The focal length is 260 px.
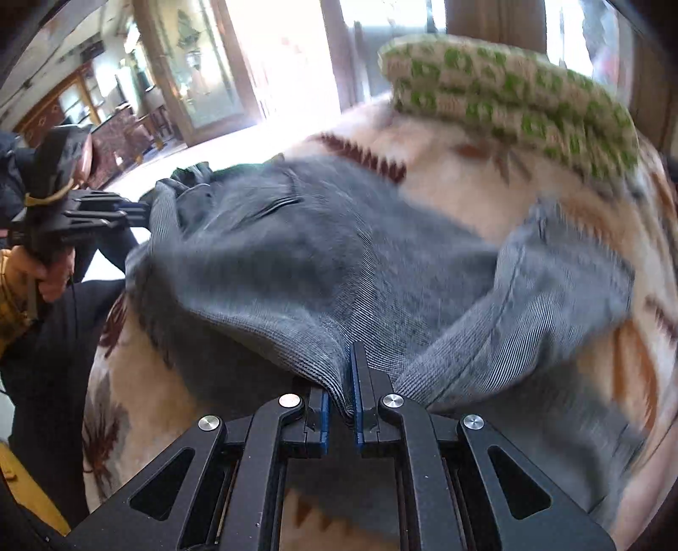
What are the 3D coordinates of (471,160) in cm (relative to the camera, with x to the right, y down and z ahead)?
(17.8, -16.2, 28.4)

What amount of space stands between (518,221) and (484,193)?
0.170 feet

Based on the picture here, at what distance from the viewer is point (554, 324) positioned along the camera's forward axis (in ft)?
0.360

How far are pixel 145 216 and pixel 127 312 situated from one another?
0.123 m

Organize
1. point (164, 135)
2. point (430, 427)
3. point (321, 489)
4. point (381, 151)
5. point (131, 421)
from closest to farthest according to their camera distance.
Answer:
point (430, 427) → point (321, 489) → point (131, 421) → point (381, 151) → point (164, 135)

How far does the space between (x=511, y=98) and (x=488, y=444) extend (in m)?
0.437

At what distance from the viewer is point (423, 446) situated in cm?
5.6

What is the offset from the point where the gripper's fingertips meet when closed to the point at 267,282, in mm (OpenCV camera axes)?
(-44, -37, 28)

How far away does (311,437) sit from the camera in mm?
68

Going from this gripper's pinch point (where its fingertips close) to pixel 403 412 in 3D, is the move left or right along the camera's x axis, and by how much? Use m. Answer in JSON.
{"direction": "right", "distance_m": 0.019}

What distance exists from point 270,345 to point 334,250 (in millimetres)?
81

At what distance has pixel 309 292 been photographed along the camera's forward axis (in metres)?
0.156

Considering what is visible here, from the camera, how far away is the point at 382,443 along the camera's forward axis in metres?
0.064

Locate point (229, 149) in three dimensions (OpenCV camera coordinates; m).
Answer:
(-0.728, -0.907, 1.501)

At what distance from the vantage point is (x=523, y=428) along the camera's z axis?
122 millimetres

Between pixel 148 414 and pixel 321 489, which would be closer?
pixel 321 489

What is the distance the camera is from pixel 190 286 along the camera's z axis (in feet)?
0.466

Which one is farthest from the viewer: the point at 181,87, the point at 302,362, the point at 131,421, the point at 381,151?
the point at 181,87

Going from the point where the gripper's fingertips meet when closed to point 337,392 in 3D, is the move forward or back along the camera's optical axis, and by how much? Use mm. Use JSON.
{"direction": "back", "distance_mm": 35}

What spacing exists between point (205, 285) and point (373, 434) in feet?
0.420

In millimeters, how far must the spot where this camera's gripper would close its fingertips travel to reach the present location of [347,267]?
55

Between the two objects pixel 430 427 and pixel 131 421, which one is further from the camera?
pixel 131 421

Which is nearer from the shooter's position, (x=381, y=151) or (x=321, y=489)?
(x=321, y=489)

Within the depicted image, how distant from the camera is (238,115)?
1628mm

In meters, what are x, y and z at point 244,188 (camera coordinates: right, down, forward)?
(-0.084, -0.086, 0.217)

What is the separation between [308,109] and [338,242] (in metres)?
1.927

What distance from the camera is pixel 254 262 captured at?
0.161 m
